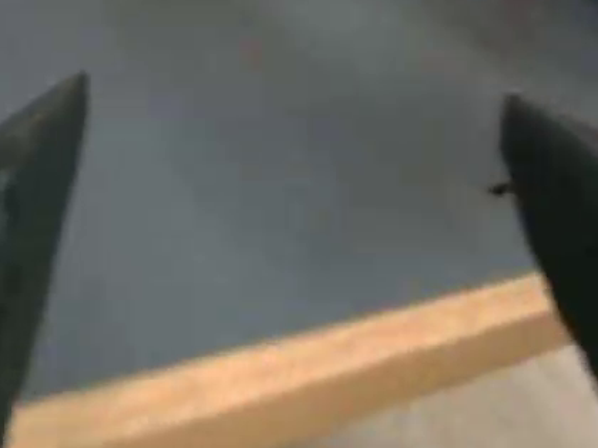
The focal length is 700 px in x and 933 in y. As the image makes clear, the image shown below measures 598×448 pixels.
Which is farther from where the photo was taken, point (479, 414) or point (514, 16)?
point (479, 414)

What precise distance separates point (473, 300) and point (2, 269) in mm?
186

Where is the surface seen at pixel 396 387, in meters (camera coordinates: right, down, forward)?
(0.031, 0.039, 0.233)

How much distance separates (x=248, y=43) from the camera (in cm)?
31.3

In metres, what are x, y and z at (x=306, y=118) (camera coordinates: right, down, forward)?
(0.003, -0.033, 0.289)

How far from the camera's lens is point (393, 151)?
29.4cm

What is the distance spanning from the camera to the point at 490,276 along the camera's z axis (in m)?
0.262

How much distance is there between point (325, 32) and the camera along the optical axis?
341 millimetres

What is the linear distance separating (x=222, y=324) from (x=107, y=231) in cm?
4.3

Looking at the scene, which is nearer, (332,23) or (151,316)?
(151,316)

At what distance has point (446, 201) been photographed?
0.283 metres

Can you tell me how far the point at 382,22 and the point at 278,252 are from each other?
0.551ft

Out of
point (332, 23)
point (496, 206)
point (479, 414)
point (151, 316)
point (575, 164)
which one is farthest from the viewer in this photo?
point (479, 414)

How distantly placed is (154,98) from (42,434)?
12.2cm

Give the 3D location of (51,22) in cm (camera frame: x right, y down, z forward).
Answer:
(-10.2, -6.3, 27.5)

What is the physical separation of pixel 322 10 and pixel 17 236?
274mm

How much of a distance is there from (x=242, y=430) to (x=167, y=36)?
14.7 centimetres

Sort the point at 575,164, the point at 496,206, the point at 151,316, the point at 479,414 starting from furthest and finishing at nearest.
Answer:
the point at 479,414 → the point at 496,206 → the point at 151,316 → the point at 575,164

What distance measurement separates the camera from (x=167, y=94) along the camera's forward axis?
269 millimetres

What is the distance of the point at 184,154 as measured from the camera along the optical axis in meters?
0.250

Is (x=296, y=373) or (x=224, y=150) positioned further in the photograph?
(x=224, y=150)

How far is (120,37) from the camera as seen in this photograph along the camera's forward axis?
0.928ft

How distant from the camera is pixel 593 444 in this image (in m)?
1.358
